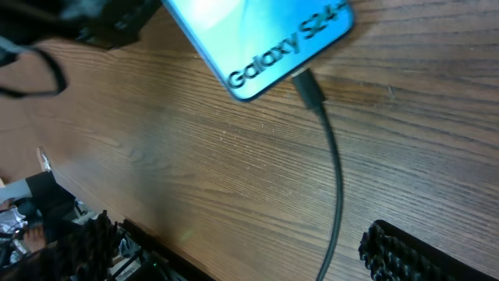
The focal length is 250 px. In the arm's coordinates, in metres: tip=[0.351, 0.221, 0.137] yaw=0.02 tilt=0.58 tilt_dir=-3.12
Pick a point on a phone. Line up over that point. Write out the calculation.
Phone: at (257, 37)
Going straight down, the gripper lands at: (345, 120)
Gap right in the picture ≈ -0.032 m
Gap up in the picture ≈ 0.065 m
Picture right, in the arm's axes = (cos(yaw), sin(yaw)) = (cos(0.02), sin(0.02)) = (1.000, 0.020)
Picture up, in the arm's axes = (-sin(yaw), cos(yaw)) = (-0.020, 1.000)
Move = gap right × picture right + gap up × picture up = -0.032 × (1.000, 0.020) + 0.065 × (-0.020, 1.000) = (-0.033, 0.064) m
Goal = tip + move = (0.351, 0.221) + (-0.033, 0.064) = (0.318, 0.285) m
Distance to move = √((-0.033)² + 0.064²) = 0.072 m
Already lined up (within 0.02 m)? 0.072 ≥ 0.02, so no
